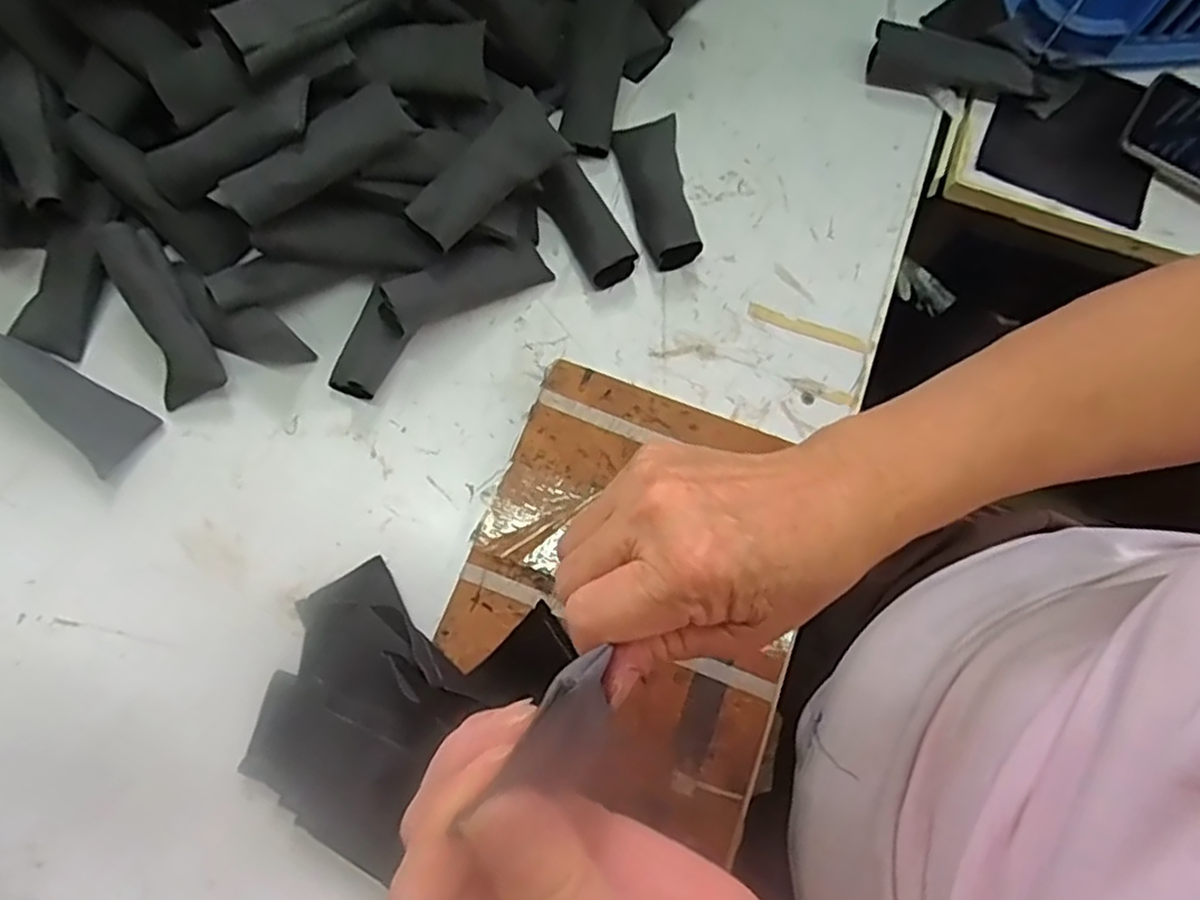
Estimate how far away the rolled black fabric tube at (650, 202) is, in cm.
45.8
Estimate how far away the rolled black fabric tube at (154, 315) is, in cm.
41.6
